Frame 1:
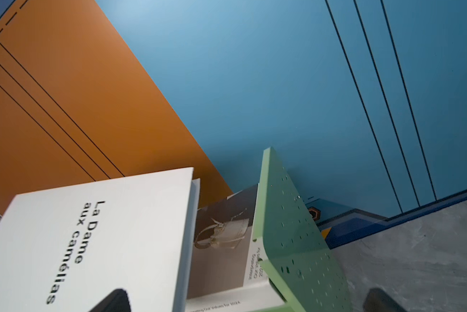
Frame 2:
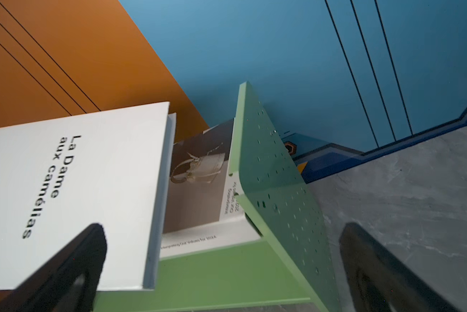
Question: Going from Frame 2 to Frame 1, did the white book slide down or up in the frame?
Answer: down

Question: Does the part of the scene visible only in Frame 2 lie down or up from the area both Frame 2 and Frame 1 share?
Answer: down

